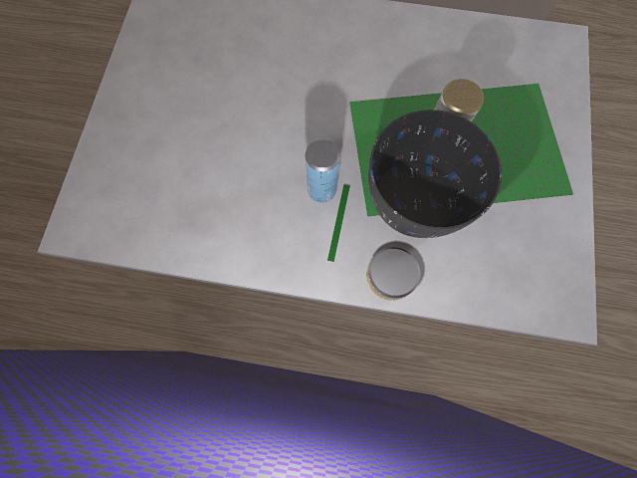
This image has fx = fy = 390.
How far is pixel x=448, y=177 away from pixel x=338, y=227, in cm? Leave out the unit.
22.1

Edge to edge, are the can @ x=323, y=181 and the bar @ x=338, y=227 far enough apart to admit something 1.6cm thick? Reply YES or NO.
NO.

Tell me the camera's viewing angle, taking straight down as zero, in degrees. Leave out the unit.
16

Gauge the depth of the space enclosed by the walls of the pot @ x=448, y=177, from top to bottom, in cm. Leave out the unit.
12.0

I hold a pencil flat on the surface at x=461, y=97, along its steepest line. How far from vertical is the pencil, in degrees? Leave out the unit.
90

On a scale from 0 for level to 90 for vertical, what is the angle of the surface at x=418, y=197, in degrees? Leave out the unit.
0

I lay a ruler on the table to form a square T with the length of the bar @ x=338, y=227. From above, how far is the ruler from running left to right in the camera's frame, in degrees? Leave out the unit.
13

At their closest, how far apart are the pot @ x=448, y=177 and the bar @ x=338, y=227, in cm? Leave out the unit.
4.4

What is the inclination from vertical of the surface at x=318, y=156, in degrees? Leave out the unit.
90

